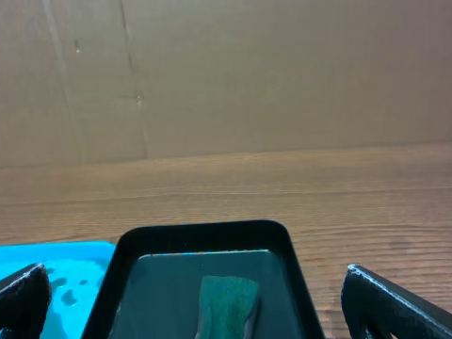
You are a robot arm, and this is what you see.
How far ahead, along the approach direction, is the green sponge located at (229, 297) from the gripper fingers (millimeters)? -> Still 149 mm.
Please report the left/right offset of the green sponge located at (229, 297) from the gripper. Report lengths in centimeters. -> My estimate is 3.4 cm to the right.
